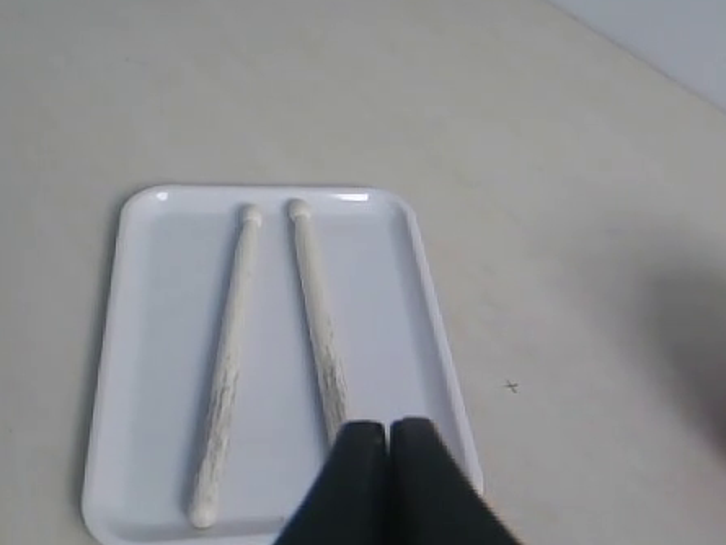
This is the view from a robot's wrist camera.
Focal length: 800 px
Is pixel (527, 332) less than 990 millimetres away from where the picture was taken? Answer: Yep.
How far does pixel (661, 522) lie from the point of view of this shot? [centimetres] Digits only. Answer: 41.7
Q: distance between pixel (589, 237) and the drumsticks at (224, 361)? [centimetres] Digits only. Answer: 27.7
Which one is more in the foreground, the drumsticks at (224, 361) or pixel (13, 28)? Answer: drumsticks at (224, 361)
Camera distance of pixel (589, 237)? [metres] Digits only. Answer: 0.572
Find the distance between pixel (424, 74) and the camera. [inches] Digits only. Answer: 27.6
